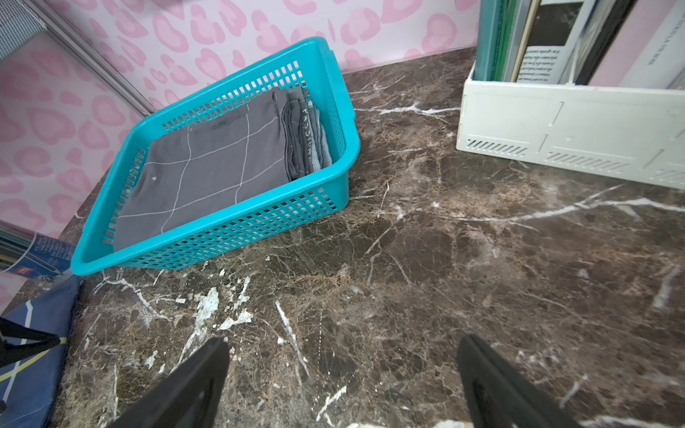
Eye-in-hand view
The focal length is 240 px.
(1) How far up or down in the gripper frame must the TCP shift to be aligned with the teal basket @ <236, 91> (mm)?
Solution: You'd move 81 mm up.
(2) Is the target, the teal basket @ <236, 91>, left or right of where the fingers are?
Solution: For the teal basket @ <236, 91>, it's left.
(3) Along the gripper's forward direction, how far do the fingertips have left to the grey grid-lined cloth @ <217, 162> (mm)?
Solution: The grey grid-lined cloth @ <217, 162>: 264 mm.
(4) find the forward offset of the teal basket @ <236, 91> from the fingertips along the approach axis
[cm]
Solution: Something like 37.2 cm.
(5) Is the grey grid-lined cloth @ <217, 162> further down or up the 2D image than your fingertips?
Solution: In the 2D image, the grey grid-lined cloth @ <217, 162> appears further up.
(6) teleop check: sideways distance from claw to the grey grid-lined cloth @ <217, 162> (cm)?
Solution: Maybe 17.2 cm to the left.
